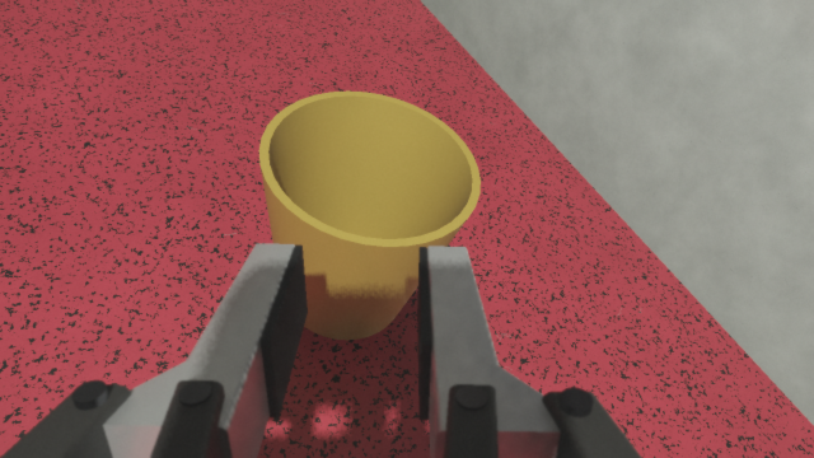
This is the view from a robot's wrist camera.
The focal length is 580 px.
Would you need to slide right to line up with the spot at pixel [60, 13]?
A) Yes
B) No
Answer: B) No
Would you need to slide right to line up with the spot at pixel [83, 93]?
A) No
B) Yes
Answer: A) No
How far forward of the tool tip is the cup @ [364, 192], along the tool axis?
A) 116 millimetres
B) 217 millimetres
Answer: A) 116 millimetres
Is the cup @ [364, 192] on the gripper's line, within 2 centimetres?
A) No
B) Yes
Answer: A) No
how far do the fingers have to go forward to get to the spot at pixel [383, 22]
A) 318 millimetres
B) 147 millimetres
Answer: A) 318 millimetres
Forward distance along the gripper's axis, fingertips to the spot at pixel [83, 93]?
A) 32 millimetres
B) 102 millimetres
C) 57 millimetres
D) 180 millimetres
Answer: D) 180 millimetres
